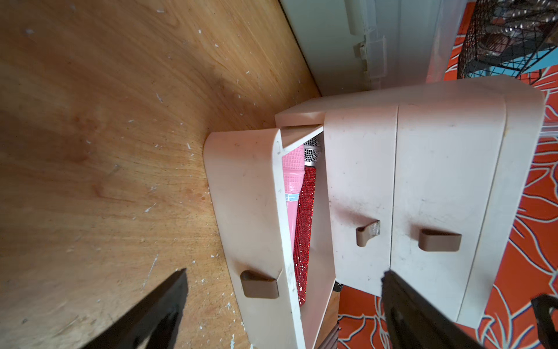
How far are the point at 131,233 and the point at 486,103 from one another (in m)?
0.290

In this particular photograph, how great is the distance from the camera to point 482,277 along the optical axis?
0.682 feet

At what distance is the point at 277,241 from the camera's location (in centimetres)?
16.2

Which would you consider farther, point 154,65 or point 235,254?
point 235,254

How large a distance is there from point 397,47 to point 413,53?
0.095 ft

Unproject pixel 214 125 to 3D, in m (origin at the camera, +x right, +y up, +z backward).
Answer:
(-0.064, 0.040, -0.189)

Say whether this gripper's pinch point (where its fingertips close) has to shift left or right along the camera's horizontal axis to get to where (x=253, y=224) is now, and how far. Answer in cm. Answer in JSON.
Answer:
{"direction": "left", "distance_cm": 2.4}

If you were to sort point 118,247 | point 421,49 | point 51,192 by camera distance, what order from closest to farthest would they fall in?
point 51,192 < point 118,247 < point 421,49

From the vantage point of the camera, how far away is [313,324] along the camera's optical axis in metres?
0.269

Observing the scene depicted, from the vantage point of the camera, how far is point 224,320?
21.2 cm

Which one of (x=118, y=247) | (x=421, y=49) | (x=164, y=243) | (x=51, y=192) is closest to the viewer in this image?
(x=51, y=192)

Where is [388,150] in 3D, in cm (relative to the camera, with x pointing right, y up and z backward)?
(11.3, 1.9, -20.5)

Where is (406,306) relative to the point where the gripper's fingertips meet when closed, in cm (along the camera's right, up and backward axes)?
(4.8, 0.1, 2.0)

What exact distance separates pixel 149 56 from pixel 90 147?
0.070m

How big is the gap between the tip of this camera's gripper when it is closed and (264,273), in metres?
0.101

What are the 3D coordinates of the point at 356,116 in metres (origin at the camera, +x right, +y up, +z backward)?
(0.083, 0.054, -0.215)

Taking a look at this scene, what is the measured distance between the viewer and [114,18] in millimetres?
119

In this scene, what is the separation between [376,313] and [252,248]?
75.1 cm

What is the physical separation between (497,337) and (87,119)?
3.184ft

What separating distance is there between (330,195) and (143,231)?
0.204 m

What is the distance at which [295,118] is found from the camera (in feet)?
0.863

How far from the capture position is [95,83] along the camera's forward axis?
11.3 centimetres

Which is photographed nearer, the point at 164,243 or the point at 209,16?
the point at 164,243

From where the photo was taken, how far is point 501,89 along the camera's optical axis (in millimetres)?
179

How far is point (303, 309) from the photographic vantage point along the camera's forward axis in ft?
0.941

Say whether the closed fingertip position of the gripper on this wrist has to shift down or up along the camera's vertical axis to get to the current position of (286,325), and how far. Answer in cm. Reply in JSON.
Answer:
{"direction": "down", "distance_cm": 9.6}

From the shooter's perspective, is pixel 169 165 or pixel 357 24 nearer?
pixel 169 165
